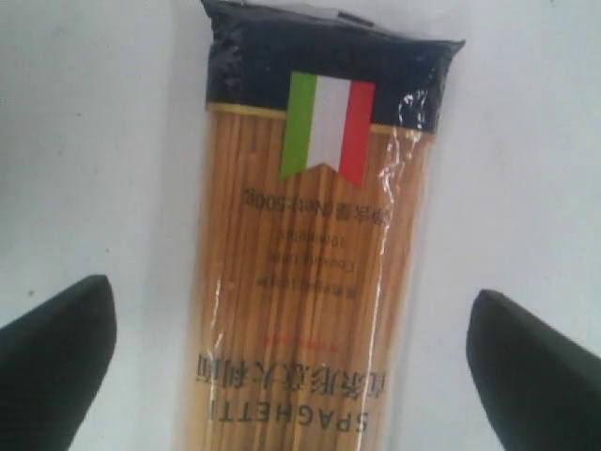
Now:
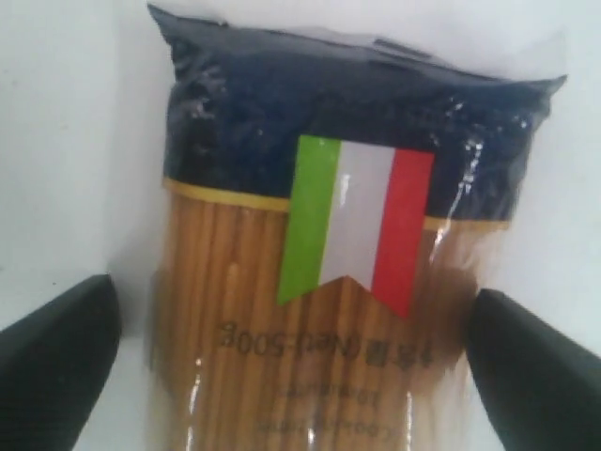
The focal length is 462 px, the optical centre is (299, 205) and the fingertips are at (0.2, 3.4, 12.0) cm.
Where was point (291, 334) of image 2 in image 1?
[288, 198]
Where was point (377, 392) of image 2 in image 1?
[343, 237]
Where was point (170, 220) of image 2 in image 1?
[211, 128]
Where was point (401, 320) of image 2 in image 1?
[358, 189]
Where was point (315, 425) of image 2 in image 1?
[305, 260]
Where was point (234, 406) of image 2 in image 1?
[254, 243]
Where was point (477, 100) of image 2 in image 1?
[402, 49]
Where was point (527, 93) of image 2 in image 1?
[434, 46]
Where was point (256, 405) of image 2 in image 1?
[267, 243]
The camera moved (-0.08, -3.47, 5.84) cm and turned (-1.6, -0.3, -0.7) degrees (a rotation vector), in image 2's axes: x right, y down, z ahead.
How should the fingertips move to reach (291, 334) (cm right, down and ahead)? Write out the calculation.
Match in image 1: (288, 198)
Lens distortion: small
With the camera's turn undone = (288, 198) rotated by (1.6, 0.3, 0.7) degrees = (291, 185)
Shift in y = 185 - 334 = -149 px
Pixels from centre = 185 - 205 = -20 px
Depth = (focal length * move down - pixels from centre * move ahead) / shift = (462 * (-3.47) - (-20) * 5.84) / (-149) = (-1603.14 - (-116.8)) / (-149) = -1486.34 / (-149) = 10.0 cm
Right of the camera = (x - centre x) * depth / focal length = (291 - 299) * 10.0 / 462 = -0.2 cm
Down from the camera = (y - centre y) * depth / focal length = (334 - 205) * 10.0 / 462 = 2.8 cm
Offset = (right, down, depth) - fingertips = (-0.2, 2.8, 10.0) - (0.2, 3.4, 12.0) = (-0.4, -0.6, -2.0) cm
Between the fingers? maybe
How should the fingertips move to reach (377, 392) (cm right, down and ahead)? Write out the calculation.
Match in image 1: (343, 237)
Lens distortion: small
With the camera's turn undone = (343, 237) rotated by (1.6, 0.3, 0.7) degrees = (345, 225)
Shift in y = 225 - 392 = -167 px
Pixels from centre = 225 - 205 = 20 px
Depth = (focal length * move down - pixels from centre * move ahead) / shift = (462 * (-3.47) - 20 * 5.84) / (-167) = (-1603.14 - 116.8) / (-167) = -1719.94 / (-167) = 10.3 cm
Right of the camera = (x - centre x) * depth / focal length = (377 - 299) * 10.3 / 462 = 1.7 cm
Down from the camera = (y - centre y) * depth / focal length = (392 - 205) * 10.3 / 462 = 4.2 cm
Offset = (right, down, depth) - fingertips = (1.7, 4.2, 10.3) - (0.2, 3.4, 12.0) = (1.5, 0.8, -1.7) cm
Between the fingers? yes
